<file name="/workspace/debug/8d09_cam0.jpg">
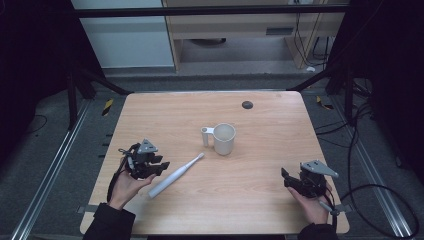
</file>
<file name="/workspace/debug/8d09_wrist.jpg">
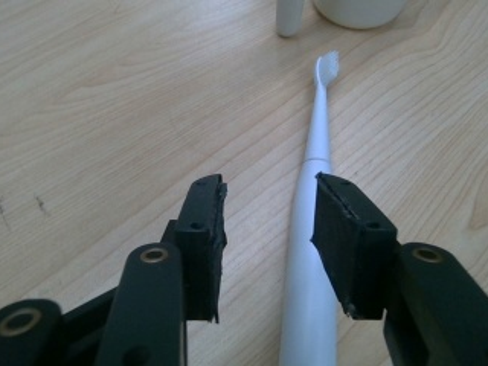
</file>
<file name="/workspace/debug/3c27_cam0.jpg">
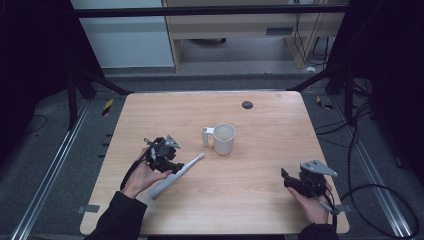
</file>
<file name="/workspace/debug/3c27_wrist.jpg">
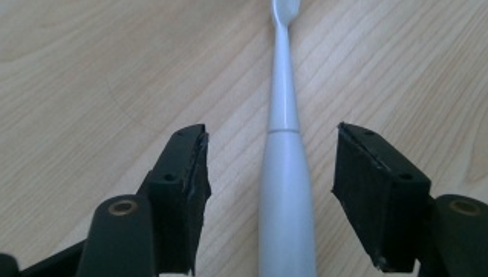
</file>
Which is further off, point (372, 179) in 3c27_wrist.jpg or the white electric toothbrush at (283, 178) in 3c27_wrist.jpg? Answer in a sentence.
I'd go with the white electric toothbrush at (283, 178) in 3c27_wrist.jpg.
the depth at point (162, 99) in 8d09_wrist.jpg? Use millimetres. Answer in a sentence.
I'd estimate 225 millimetres.
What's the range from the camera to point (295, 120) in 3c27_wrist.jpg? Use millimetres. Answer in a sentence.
The camera is 169 millimetres from point (295, 120) in 3c27_wrist.jpg.
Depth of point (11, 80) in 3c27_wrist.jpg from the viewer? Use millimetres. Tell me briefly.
Somewhere near 188 millimetres.
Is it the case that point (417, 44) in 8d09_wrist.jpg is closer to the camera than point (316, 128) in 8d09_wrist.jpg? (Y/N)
N
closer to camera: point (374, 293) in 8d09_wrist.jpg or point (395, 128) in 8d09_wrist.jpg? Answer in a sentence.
That would be point (374, 293) in 8d09_wrist.jpg.
